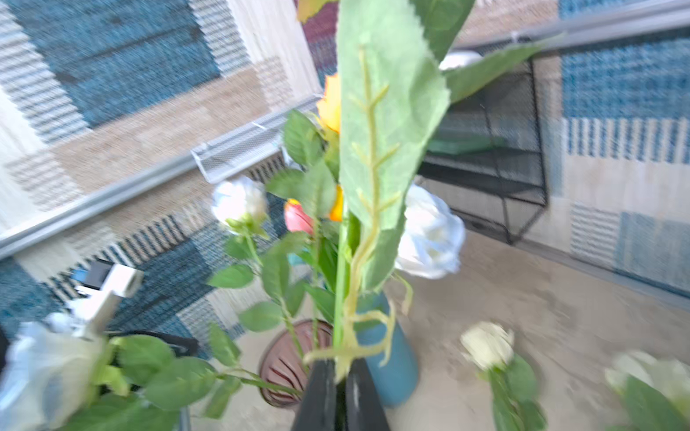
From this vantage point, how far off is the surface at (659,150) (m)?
Depth: 0.419 metres.
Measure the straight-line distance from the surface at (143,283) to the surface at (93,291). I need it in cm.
Best guess: 35.3 centimetres.
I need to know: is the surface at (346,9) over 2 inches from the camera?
yes
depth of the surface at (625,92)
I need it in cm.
Estimated at 41.5 centimetres.
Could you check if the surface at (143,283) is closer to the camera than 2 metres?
yes
